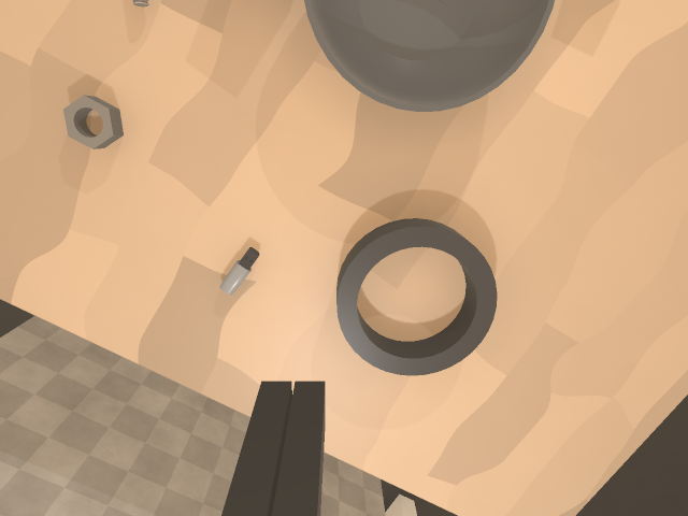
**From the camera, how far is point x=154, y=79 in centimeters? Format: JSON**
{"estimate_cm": 25.6}

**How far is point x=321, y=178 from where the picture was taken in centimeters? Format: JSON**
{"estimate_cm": 27.5}

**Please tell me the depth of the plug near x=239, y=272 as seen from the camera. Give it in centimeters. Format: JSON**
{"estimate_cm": 28.1}

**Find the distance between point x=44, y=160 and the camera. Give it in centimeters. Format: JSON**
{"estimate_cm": 26.8}

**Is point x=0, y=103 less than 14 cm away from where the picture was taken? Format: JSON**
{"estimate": false}

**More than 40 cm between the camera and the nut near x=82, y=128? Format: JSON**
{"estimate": false}

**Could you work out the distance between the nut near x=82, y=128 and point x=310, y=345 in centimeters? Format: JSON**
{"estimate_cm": 19.6}

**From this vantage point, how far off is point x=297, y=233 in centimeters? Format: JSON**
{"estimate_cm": 28.5}

